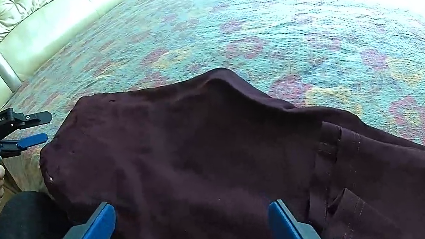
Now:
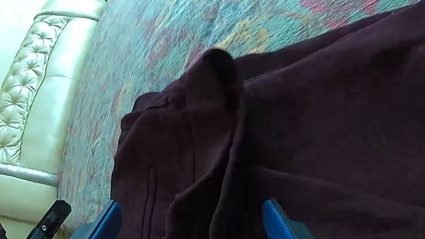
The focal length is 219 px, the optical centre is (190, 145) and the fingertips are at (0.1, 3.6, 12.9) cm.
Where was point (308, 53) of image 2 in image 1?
[392, 143]
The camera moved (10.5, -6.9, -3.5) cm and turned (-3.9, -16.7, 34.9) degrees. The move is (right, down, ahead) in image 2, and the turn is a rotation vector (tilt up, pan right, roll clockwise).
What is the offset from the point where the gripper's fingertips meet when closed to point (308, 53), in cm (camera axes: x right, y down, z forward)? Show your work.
Same point in image 1: (392, 143)
Lens distortion: too large to triangulate
Estimated depth ≈ 11.7 cm
Right of the camera ≈ 7.5 cm
Down from the camera ≈ -5.9 cm
From the fingertips = (right, down, depth) − fingertips = (7.5, -5.9, 11.7) − (0.1, 3.6, 12.9) = (7.4, -9.5, -1.2) cm
Between the fingers? no
